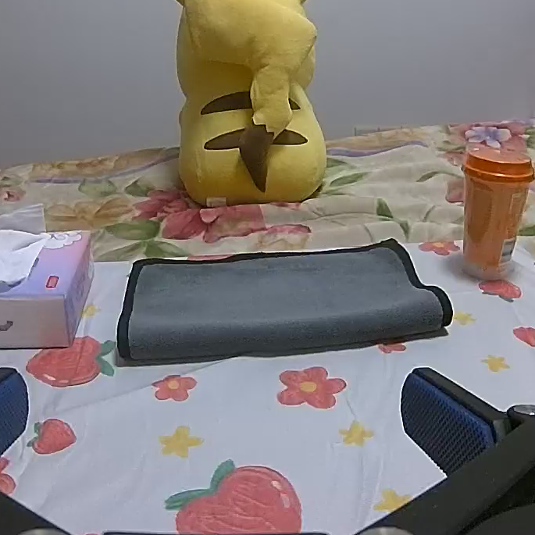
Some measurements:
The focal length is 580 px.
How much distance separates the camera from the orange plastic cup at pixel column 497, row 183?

55.6 cm.

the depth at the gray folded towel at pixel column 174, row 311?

54.1 cm.

